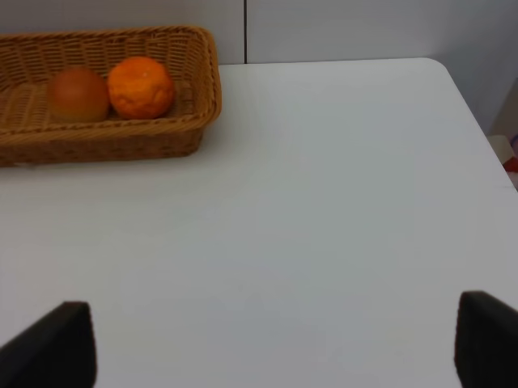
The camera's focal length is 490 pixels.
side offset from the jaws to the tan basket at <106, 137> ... 150 mm left
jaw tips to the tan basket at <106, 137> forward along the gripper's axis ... 359 mm
